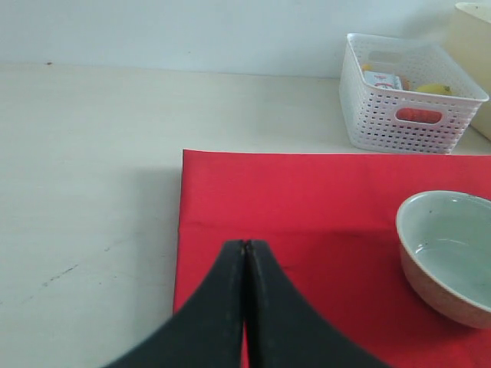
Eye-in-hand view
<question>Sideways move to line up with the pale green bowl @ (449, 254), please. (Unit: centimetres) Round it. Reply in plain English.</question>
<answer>18 centimeters right to line up with the pale green bowl.</answer>
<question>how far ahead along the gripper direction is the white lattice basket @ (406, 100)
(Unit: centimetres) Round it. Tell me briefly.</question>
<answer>34 centimeters ahead.</answer>
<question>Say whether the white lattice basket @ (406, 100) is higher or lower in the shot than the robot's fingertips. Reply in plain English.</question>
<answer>The white lattice basket @ (406, 100) is higher in the shot.</answer>
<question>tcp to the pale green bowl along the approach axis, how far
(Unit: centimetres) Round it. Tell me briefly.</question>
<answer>Roughly 19 centimeters.</answer>
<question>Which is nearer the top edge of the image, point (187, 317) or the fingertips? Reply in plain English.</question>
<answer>The fingertips are closer to the top edge than point (187, 317).</answer>
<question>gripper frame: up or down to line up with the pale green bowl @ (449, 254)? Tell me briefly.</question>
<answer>Move the gripper down.</answer>
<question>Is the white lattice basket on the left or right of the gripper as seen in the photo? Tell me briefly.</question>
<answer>Right, judging by the image.</answer>
